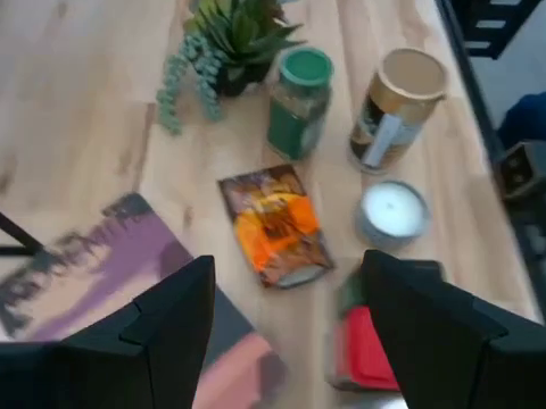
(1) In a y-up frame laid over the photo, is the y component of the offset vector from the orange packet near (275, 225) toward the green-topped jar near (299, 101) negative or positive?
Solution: positive
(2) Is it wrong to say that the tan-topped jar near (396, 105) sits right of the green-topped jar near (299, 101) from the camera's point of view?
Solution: no
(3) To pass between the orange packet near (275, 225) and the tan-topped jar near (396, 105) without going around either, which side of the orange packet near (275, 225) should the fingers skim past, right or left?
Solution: right
